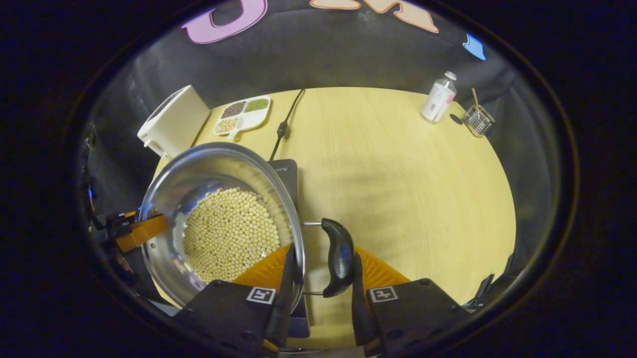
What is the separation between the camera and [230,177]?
0.651ft

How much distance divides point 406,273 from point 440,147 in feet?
1.08

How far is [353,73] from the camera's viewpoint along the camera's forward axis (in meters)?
0.37

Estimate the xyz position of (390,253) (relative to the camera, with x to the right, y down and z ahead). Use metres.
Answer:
(0.115, 0.130, 0.217)

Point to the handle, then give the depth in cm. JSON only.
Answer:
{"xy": [337, 257], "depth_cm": 10.9}

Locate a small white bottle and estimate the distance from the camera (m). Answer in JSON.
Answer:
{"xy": [439, 97], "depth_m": 0.251}

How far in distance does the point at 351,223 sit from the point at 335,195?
6.0cm

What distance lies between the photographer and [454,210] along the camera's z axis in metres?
0.23

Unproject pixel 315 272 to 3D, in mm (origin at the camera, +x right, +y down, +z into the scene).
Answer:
(-6, 157, 210)

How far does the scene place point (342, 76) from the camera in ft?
1.25

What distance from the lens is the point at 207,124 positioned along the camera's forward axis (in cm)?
35.4

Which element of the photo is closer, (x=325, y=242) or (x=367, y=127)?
(x=325, y=242)

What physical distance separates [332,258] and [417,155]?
0.30m

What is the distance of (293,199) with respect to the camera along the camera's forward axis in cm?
21.2

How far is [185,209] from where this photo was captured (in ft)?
0.64

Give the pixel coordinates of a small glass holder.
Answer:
(477,121)

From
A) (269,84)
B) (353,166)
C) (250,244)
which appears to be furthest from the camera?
(269,84)

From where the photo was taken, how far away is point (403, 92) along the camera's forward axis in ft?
1.35

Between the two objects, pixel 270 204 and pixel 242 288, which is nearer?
pixel 242 288

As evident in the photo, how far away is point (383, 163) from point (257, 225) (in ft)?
0.83

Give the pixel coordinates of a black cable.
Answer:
[284, 124]
